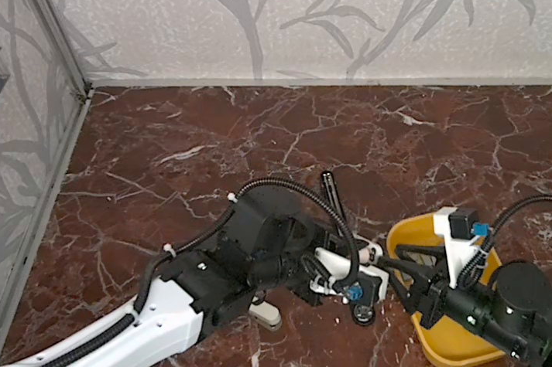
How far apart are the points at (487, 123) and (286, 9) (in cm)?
47.5
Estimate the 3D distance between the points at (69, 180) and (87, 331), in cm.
65.6
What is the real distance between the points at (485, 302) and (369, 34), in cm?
66.4
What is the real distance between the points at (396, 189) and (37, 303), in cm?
63.9
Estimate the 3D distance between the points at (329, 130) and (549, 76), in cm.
52.6
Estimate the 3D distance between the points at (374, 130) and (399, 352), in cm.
45.0
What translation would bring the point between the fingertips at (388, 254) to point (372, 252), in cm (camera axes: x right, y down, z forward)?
-2.0, -0.2, 0.6
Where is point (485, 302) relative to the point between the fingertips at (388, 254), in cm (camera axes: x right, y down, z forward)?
10.6, 3.7, -9.5
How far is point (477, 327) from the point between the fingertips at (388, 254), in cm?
14.7
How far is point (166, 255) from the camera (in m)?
0.616
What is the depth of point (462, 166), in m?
1.106
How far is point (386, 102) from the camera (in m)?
1.214
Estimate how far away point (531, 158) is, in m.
1.117
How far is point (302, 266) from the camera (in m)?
0.675
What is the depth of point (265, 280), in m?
0.647
